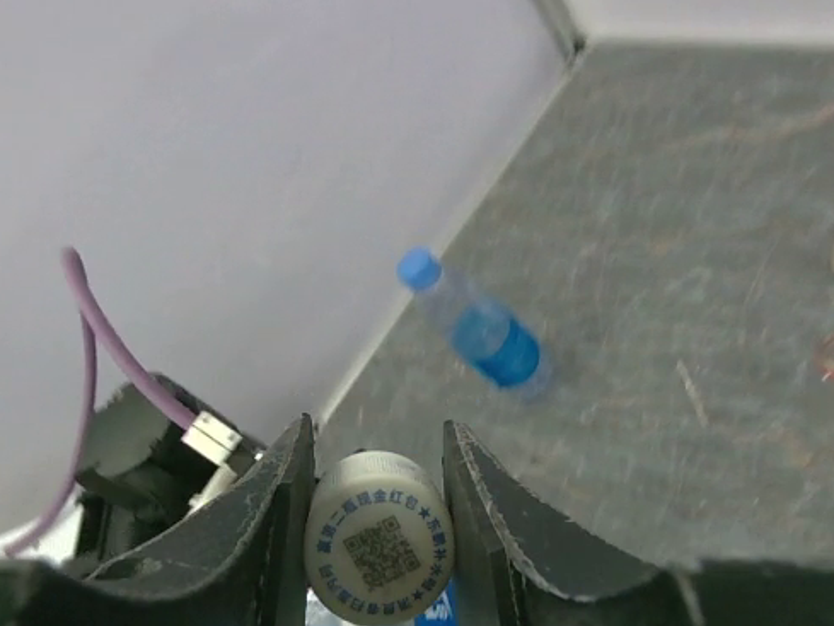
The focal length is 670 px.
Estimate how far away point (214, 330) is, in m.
0.80
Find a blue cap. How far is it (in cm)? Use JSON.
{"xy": [418, 268], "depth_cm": 54.1}
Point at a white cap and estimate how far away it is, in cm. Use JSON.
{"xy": [381, 536], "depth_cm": 10.3}
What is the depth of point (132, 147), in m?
0.67
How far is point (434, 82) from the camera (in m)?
0.85
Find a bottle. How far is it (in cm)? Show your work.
Location: (493, 341)
Opposite edges: (454, 347), (495, 298)
Size in pixels = √((495 - 454)² + (347 - 298)²) = 64 px
Real size ≈ 5.7 cm
Depth = focal length · real size / size in pixels = 670 · 5.7 / 64 = 59.7 cm
